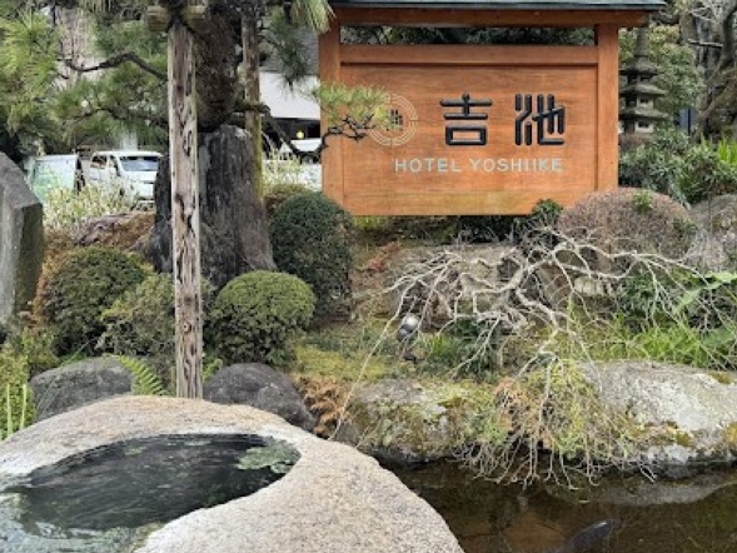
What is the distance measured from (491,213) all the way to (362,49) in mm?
1786

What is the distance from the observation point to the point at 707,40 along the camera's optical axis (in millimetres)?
13192

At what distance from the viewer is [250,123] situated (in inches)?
278

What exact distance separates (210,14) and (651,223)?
11.5 ft

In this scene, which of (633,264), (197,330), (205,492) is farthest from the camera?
(633,264)

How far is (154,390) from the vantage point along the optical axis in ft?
16.1

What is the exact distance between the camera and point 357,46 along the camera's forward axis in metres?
7.34

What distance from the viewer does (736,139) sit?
10.6 m

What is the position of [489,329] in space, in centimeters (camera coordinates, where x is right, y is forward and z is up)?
(79, 562, -34)

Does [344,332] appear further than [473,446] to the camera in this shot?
Yes

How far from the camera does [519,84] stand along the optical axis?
24.6 feet

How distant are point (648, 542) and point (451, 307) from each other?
2479mm

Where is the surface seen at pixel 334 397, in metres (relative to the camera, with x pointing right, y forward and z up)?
(-0.20, 5.54, -0.75)

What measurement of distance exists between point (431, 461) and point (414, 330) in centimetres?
90

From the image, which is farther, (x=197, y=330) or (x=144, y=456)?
(x=197, y=330)

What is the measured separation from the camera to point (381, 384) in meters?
5.61

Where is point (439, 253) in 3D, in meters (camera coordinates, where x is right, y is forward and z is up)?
(0.55, 6.68, 0.18)

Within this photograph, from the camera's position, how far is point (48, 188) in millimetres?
10977

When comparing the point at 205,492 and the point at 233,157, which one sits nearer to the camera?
the point at 205,492

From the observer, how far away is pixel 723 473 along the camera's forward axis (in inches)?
196

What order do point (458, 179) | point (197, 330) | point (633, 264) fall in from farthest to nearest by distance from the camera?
point (458, 179) > point (633, 264) > point (197, 330)

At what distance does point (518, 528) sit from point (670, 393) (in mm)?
1470

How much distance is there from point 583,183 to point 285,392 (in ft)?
11.7
